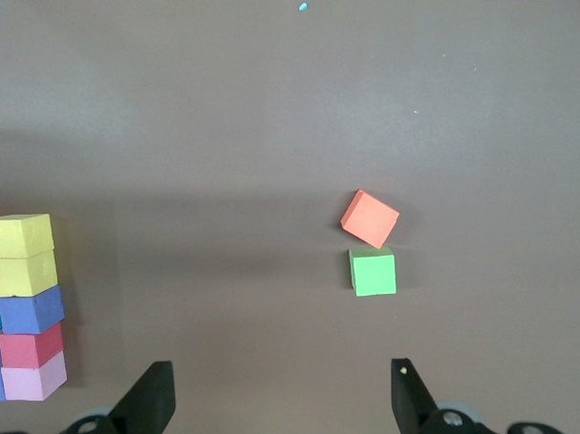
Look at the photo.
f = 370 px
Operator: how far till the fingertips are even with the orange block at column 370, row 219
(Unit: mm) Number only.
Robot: 360
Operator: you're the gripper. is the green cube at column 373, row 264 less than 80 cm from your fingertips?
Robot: yep
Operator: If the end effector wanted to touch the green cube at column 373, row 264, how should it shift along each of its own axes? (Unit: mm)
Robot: 108 to the right; 32 down; 366 forward
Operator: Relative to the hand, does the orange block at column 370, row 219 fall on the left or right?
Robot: right
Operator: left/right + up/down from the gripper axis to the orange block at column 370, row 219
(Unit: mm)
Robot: 101 to the right; 33 up
